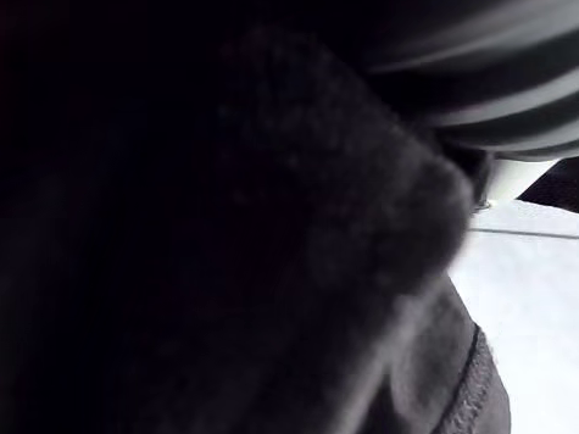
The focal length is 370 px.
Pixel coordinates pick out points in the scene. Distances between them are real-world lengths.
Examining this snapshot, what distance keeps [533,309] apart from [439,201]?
808 mm

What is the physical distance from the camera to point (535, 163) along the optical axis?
0.312 feet

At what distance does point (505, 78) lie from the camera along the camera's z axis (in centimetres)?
5.8

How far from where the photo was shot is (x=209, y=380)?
48mm

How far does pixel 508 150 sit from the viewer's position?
0.072m

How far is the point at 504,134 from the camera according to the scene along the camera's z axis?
2.64 inches

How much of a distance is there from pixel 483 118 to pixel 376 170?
0.089 feet

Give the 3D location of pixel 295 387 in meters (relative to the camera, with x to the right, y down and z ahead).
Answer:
(0.001, 0.023, 0.050)

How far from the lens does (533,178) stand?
12.1cm

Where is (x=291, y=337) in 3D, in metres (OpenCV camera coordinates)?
(0.000, 0.017, 0.051)

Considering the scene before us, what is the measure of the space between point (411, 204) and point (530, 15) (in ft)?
0.098

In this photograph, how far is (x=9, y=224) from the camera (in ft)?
0.166

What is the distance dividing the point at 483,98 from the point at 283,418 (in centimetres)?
5.9

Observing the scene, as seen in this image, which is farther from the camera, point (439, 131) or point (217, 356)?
point (439, 131)

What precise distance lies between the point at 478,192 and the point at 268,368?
5.6 cm

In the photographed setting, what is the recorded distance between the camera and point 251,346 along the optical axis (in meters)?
0.050

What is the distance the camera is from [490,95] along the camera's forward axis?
0.060m

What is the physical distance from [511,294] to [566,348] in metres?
0.131

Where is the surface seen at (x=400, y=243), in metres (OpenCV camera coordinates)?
(0.016, 0.004, 0.054)
